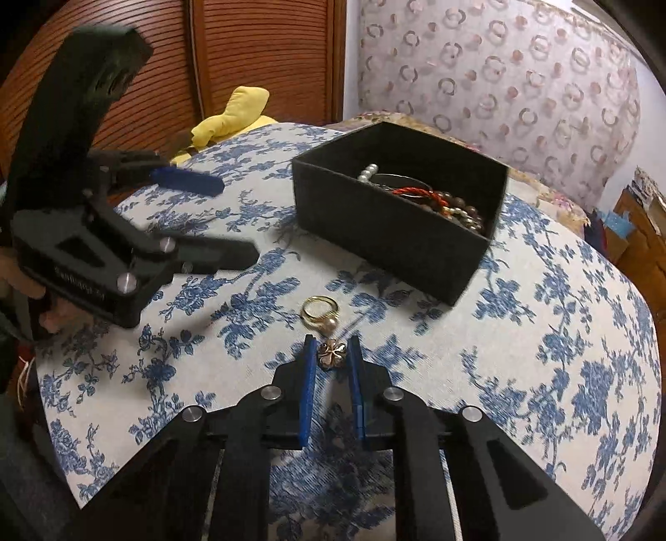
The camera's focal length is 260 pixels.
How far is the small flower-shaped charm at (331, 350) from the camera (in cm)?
13.0
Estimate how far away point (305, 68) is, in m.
0.859
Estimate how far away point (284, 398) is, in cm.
7.9
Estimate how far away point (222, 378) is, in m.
0.119
